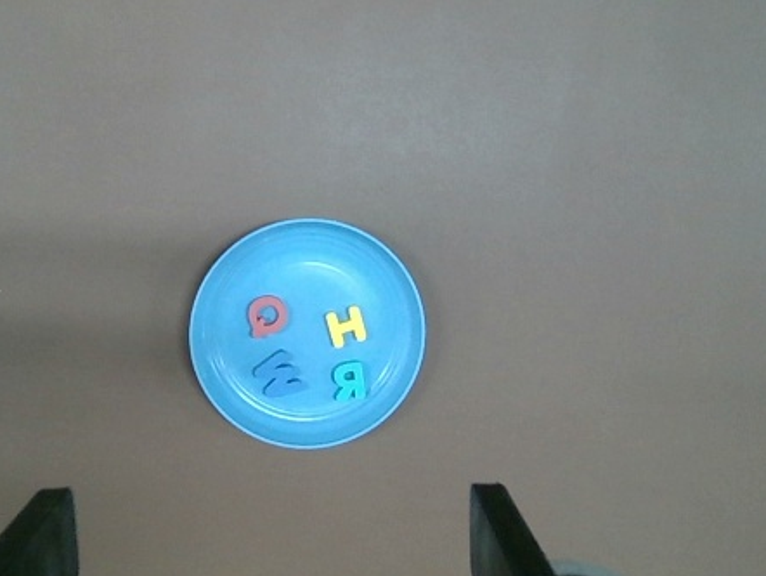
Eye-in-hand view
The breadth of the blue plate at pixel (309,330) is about 20 cm.
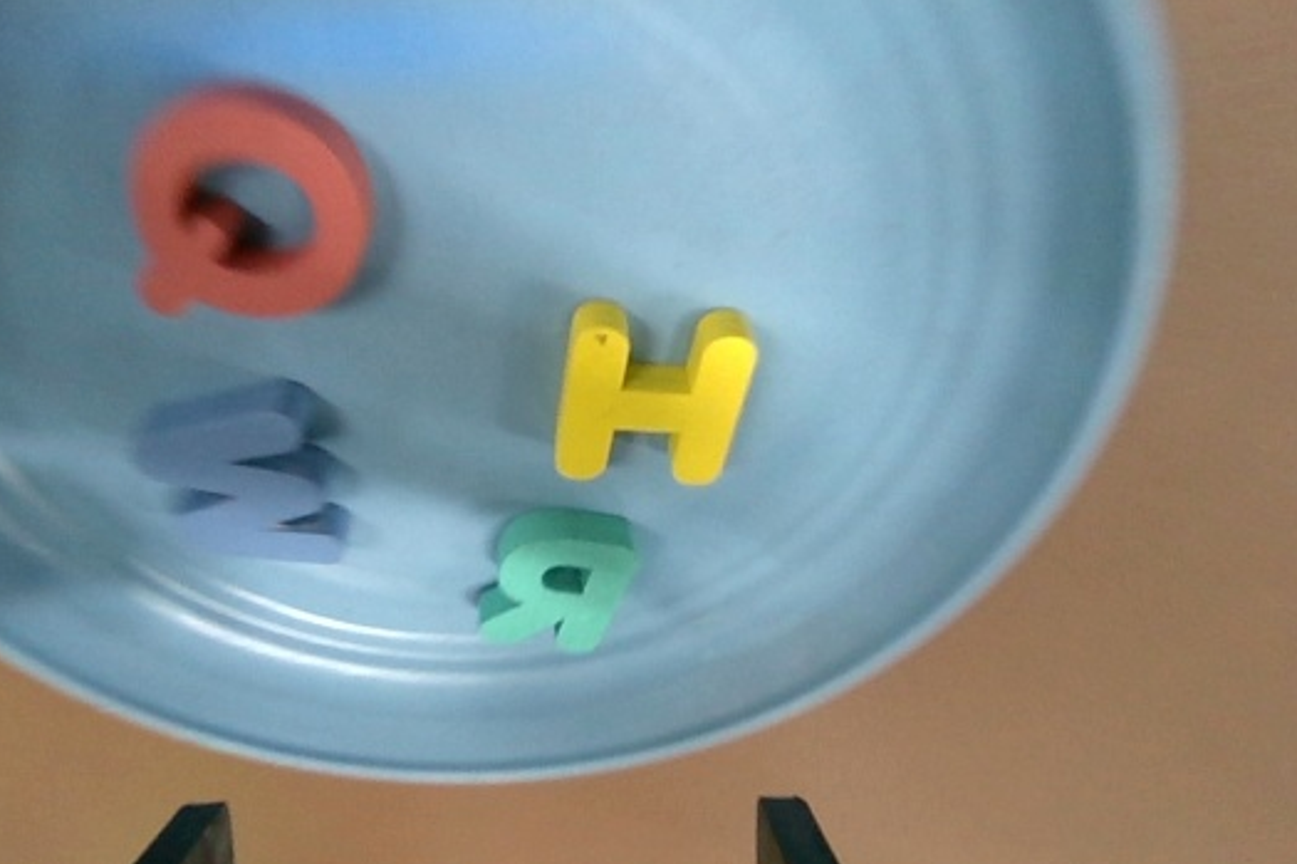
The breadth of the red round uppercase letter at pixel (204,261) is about 3 cm.
